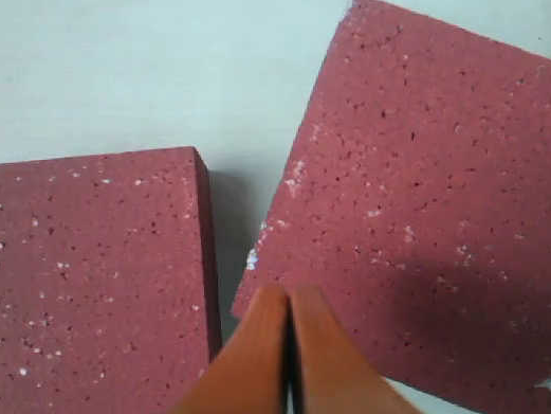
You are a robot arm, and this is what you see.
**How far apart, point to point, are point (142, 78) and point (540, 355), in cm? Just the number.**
19.7

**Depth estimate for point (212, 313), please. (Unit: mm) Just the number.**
199

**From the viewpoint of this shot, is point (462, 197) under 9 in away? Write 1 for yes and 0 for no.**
1

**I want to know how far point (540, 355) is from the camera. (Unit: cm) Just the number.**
16.9

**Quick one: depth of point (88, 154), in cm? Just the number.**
23.7

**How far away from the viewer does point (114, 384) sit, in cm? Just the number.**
18.1

